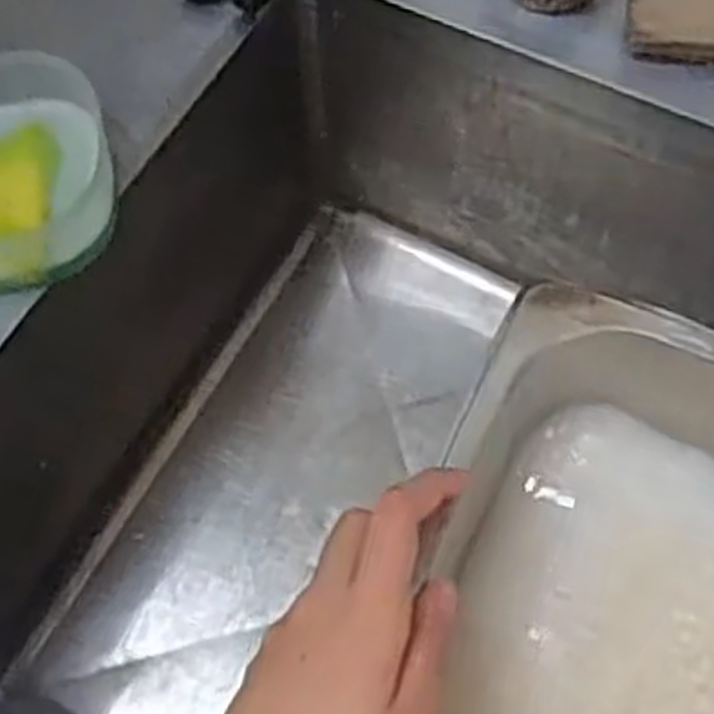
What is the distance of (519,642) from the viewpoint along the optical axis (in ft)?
1.601

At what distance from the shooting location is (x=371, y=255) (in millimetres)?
967

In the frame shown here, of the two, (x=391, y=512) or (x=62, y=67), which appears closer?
(x=391, y=512)

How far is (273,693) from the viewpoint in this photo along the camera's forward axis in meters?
0.394

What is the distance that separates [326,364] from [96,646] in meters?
0.284

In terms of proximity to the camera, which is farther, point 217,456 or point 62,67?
point 217,456

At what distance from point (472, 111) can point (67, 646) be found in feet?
1.614

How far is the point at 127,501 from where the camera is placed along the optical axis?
887 millimetres

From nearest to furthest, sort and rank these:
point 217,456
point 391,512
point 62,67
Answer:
point 391,512, point 62,67, point 217,456

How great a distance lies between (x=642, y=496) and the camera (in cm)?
51.2

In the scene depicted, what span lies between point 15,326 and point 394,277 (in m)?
0.402

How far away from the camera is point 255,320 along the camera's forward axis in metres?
0.947

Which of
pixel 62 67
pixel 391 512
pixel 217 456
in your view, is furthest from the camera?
pixel 217 456

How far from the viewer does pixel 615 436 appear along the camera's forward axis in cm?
52.0

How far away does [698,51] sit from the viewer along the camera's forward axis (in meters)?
0.695

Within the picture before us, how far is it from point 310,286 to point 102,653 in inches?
12.99

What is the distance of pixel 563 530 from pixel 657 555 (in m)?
0.041

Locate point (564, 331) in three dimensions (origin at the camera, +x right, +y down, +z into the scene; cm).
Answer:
(8.6, -1.1, 47.1)

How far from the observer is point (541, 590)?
0.497 m

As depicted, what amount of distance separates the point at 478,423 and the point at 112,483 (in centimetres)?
48.3

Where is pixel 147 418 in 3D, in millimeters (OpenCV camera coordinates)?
(-162, 46, 876)

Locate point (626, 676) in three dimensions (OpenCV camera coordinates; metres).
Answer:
(0.110, 0.129, 0.485)
